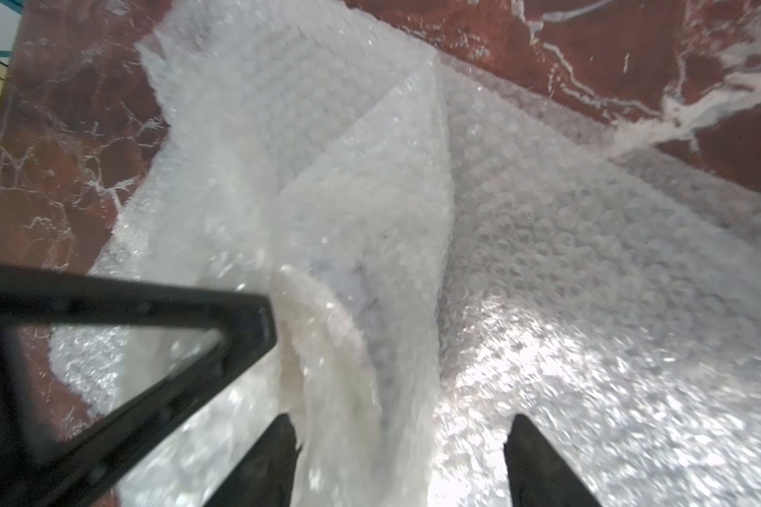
Do we move right or left to line up with the bubble wrap located at (556, 357)?
Right
How much reach is still needed along the approach axis to get level with the bubble wrap located at (556, 357)? Give it in centimetres.
6.4 cm
